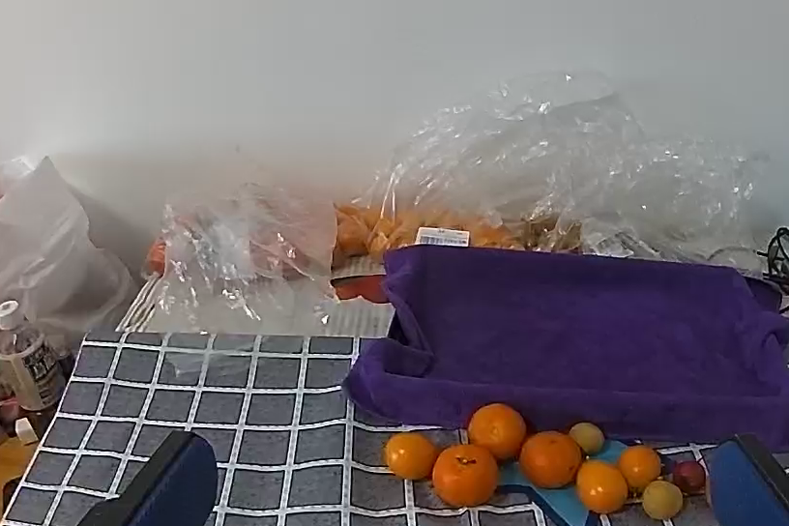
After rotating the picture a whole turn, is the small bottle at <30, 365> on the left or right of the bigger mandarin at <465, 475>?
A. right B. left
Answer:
B
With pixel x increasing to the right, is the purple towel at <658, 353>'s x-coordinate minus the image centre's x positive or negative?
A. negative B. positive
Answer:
B
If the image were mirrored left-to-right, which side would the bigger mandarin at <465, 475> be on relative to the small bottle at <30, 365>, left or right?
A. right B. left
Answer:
B
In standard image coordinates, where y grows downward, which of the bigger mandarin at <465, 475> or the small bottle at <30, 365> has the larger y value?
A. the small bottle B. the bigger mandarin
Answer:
B
